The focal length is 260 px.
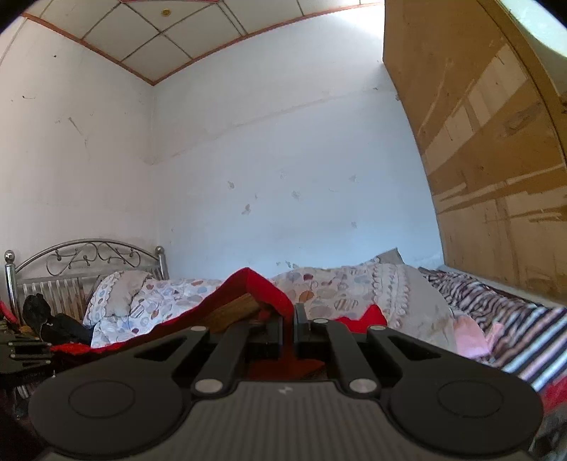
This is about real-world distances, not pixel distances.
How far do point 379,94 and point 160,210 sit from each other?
86.97 inches

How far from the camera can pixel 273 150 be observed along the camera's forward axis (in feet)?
6.534

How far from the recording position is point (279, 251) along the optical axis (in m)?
1.988

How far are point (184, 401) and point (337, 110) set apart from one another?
7.029ft

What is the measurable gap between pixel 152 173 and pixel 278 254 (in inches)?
61.58

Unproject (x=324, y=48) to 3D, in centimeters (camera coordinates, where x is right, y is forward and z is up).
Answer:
(34.0, 184.9, 177.4)

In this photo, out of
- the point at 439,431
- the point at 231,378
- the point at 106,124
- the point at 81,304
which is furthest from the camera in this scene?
the point at 106,124

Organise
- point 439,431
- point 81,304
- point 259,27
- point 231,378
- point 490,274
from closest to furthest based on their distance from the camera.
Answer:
point 439,431
point 231,378
point 490,274
point 81,304
point 259,27

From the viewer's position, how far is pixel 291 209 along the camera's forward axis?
1956mm

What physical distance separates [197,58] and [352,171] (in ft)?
7.039

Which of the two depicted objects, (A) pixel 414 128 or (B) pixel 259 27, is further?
(B) pixel 259 27

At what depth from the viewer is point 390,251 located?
5.094 ft

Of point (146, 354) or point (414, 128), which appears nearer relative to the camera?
point (146, 354)

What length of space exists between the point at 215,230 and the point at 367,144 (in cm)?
139.1

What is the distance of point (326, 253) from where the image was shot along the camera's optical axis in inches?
74.36

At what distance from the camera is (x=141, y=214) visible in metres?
2.142

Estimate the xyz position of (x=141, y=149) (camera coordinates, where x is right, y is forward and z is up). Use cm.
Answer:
(-144.6, 220.1, 96.8)

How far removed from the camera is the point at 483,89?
23.89 inches

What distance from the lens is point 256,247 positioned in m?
2.038

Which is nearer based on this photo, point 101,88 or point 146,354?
point 146,354

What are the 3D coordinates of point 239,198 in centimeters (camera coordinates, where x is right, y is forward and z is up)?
(-38.3, 207.6, 39.3)

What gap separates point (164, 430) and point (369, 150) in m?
2.002

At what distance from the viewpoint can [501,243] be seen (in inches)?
31.12
